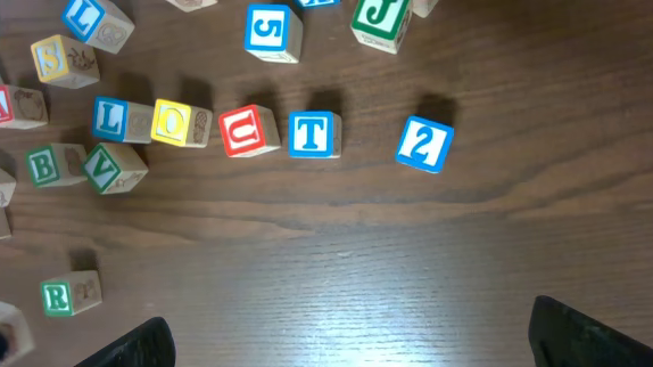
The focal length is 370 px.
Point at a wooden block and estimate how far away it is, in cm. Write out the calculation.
Location: (71, 291)
Edges: (68, 273), (75, 314)
Size in pixels = √((75 − 68)² + (314 − 273)²) = 42 px
Real size ≈ 3.5 cm
Depth = focal length × real size / size in pixels = 370 × 3.5 / 42 = 30.8 cm
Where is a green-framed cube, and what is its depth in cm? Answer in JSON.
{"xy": [389, 21], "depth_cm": 22.8}
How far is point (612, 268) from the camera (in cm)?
24.3
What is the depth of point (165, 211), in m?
0.311
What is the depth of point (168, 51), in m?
0.295
